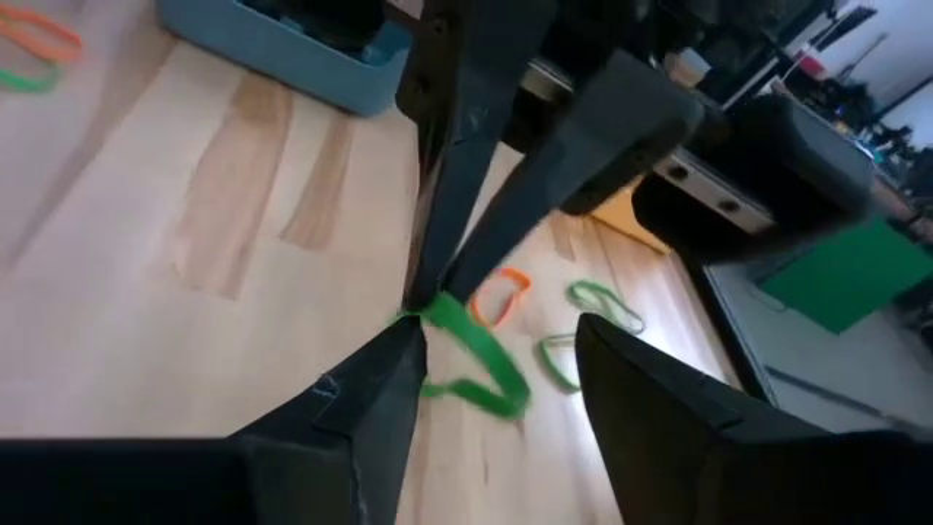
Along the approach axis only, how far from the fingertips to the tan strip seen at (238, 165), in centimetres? 20.1 centimetres
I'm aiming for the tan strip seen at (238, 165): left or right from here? left
